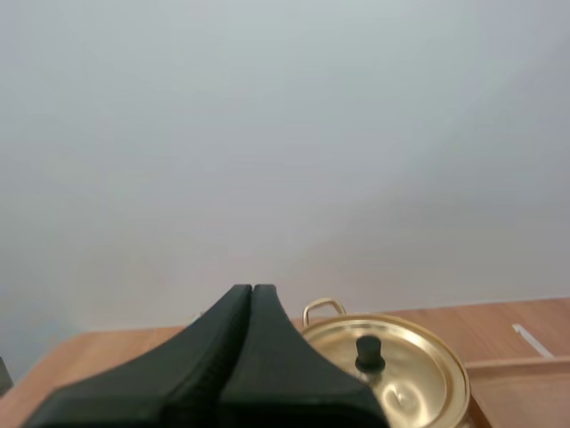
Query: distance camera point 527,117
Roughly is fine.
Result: ~45 centimeters.
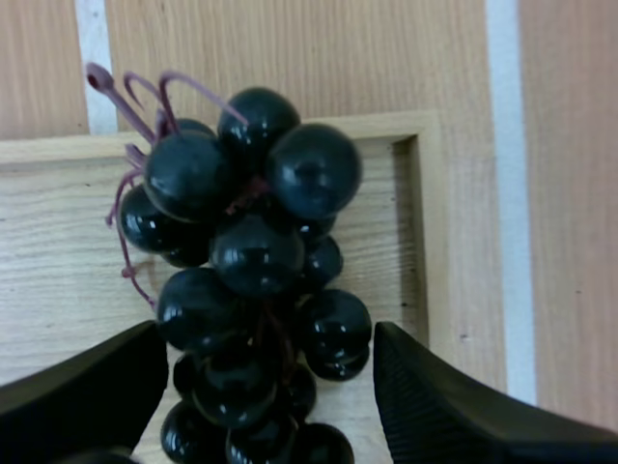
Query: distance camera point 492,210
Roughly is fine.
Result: ~15 centimeters.
